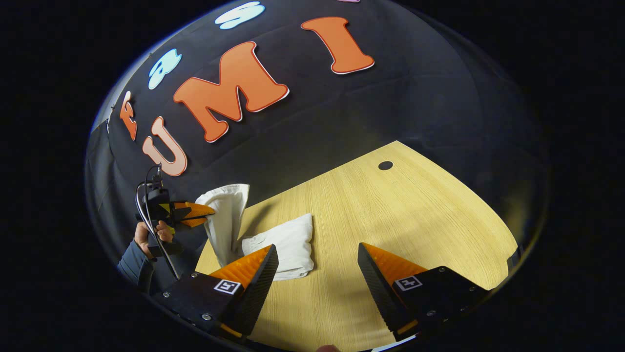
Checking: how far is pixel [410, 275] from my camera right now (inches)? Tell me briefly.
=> Along the camera's viewing axis, pixel [410, 275] is 2.8 in out.
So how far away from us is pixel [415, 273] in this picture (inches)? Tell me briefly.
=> Pixel [415, 273] is at a depth of 2.9 in.
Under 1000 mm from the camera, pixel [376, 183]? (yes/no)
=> Yes
